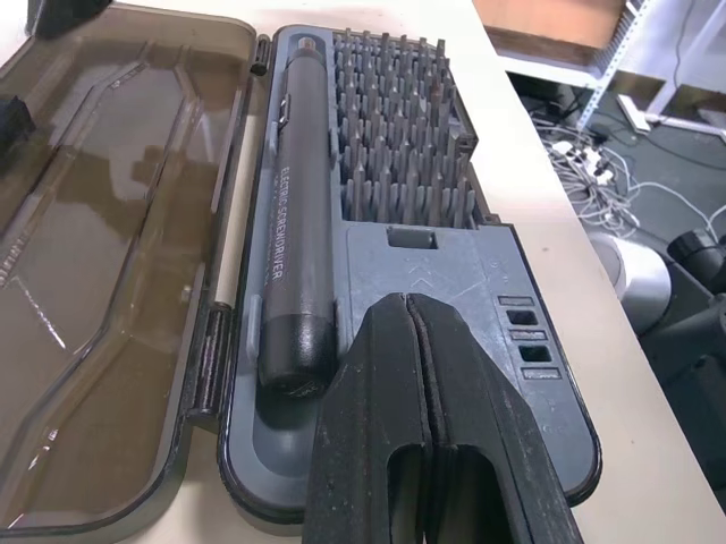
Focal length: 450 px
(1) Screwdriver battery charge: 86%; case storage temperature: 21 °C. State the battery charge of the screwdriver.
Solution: 86%
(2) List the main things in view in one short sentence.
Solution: There is an open case with a clear brownish lid, an electric screwdriver, many bits, a black gripper, a pale table and some white cables on the floor.
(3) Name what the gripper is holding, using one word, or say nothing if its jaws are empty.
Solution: Nothing
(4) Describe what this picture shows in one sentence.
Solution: A black gripper is positioned over an open case containing an electric screwdriver and rows of bits on a pale table.
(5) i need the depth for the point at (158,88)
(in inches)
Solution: 7.0
